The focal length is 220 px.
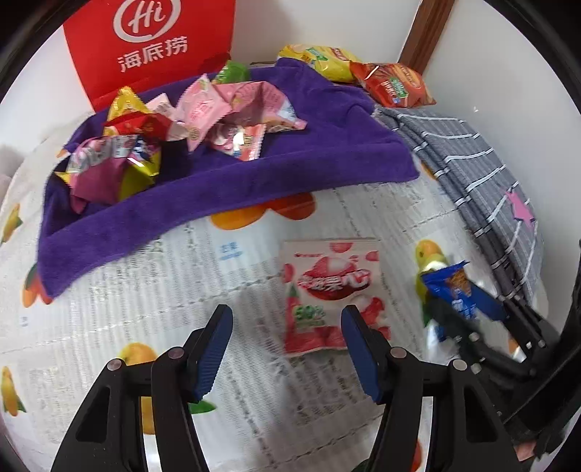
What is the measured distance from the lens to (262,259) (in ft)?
0.497

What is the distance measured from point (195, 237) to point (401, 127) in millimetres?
282

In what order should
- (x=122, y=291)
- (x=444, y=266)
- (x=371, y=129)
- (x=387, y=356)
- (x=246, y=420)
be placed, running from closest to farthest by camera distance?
(x=387, y=356) → (x=246, y=420) → (x=122, y=291) → (x=444, y=266) → (x=371, y=129)

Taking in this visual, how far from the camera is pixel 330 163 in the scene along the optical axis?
0.163 meters

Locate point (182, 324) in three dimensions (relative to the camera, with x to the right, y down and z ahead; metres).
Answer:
(-0.066, 0.046, 0.126)

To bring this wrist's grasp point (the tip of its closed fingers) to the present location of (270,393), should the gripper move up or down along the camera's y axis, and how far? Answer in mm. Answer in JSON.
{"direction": "down", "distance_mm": 51}

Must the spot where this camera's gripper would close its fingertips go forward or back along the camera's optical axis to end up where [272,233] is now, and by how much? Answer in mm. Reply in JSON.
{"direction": "forward", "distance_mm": 30}

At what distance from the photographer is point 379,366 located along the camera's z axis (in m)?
0.068

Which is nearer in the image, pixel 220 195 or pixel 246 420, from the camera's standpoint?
pixel 246 420

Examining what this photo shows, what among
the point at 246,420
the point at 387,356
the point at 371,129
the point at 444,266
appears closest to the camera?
the point at 387,356

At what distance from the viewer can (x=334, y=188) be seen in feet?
0.606

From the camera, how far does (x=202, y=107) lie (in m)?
0.149

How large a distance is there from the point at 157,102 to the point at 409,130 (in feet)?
1.067

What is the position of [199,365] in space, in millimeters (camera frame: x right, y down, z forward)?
(-32, 42, 69)

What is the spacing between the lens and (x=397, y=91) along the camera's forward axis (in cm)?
26.4

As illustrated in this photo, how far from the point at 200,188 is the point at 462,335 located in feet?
0.675

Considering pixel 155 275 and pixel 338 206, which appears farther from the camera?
pixel 338 206

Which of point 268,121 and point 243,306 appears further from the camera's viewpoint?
point 268,121

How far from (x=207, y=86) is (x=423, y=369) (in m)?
0.245

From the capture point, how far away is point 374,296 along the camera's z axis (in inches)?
5.65

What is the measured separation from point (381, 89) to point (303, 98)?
0.153 metres

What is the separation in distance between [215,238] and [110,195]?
9.3cm

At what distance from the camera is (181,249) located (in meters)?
0.147

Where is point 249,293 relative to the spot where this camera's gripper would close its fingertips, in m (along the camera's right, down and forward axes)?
(-0.023, -0.007, 0.010)

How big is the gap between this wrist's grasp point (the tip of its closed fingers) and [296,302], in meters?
0.012

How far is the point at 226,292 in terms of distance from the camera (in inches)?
5.47

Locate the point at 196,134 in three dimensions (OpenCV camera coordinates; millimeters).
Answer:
(-76, -99, 158)
